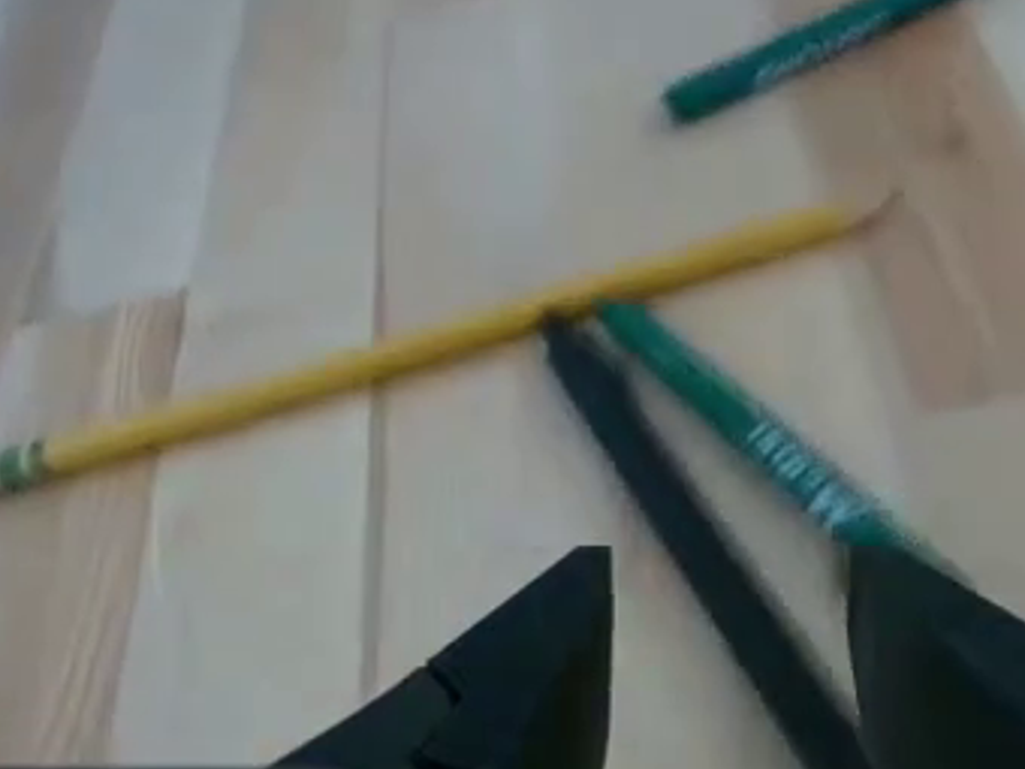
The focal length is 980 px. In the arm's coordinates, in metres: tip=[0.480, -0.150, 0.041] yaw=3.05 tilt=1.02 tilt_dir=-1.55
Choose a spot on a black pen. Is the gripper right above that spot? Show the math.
Black pen: at (700, 565)
Spot straight below the gripper: (768, 717)
Error right in the image ≈ -0.008 m
Error up in the image ≈ 0.024 m
Image right, in the arm's axes = (cos(yaw), sin(yaw)) = (cos(3.05), sin(3.05)) = (-0.996, 0.091)
Image up, in the arm's axes = (-sin(yaw), cos(yaw)) = (-0.091, -0.996)
Move = error right × image right + error up × image up = -0.008 × (-0.996, 0.091) + 0.024 × (-0.091, -0.996) = (0.006, -0.025) m
Goal = tip + move = (0.480, -0.150) + (0.006, -0.025) = (0.486, -0.175) m
Distance to move = √(0.006² + (-0.025)²) = 0.026 m
Lined up (within 0.02 m)? 0.026 ≥ 0.02, so no
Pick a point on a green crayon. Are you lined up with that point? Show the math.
Green crayon: at (749, 429)
Spot straight below the gripper: (768, 717)
Error right in the image ≈ 0.002 m
Error up in the image ≈ 0.047 m
Image right, in the arm's axes = (cos(yaw), sin(yaw)) = (cos(3.05), sin(3.05)) = (-0.996, 0.091)
Image up, in the arm's axes = (-sin(yaw), cos(yaw)) = (-0.091, -0.996)
Move = error right × image right + error up × image up = 0.002 × (-0.996, 0.091) + 0.047 × (-0.091, -0.996) = (-0.006, -0.047) m
Goal = tip + move = (0.480, -0.150) + (-0.006, -0.047) = (0.474, -0.197) m
Distance to move = √((-0.006)² + (-0.047)²) = 0.047 m
Lined up (within 0.02 m)? 0.047 ≥ 0.02, so no
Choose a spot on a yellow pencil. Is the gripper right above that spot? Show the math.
Yellow pencil: at (429, 339)
Spot straight below the gripper: (768, 717)
Error right in the image ≈ -0.058 m
Error up in the image ≈ 0.077 m
Image right, in the arm's axes = (cos(yaw), sin(yaw)) = (cos(3.05), sin(3.05)) = (-0.996, 0.091)
Image up, in the arm's axes = (-sin(yaw), cos(yaw)) = (-0.091, -0.996)
Move = error right × image right + error up × image up = -0.058 × (-0.996, 0.091) + 0.077 × (-0.091, -0.996) = (0.051, -0.082) m
Goal = tip + move = (0.480, -0.150) + (0.051, -0.082) = (0.531, -0.232) m
Distance to move = √(0.051² + (-0.082)²) = 0.097 m
Lined up (within 0.02 m)? 0.097 ≥ 0.02, so no
